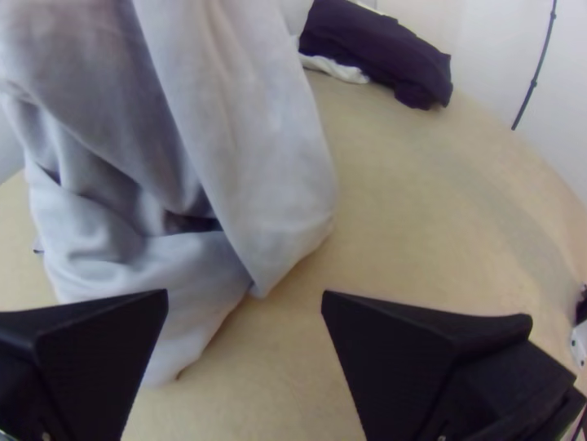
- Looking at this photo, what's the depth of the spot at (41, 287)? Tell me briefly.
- It's roughly 181mm from the lens.
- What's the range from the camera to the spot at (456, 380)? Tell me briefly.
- 45mm, roughly.
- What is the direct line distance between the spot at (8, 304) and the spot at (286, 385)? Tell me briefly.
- That's roughly 281mm.
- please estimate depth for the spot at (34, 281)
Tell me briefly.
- 183mm, roughly.
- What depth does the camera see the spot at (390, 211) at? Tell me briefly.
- Its depth is about 257mm.
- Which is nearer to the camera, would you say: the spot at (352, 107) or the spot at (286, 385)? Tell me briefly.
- Should be the spot at (286, 385).
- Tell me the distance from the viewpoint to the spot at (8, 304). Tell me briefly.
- It's roughly 162mm from the lens.
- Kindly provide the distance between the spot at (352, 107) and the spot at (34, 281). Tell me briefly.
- The distance is about 435mm.
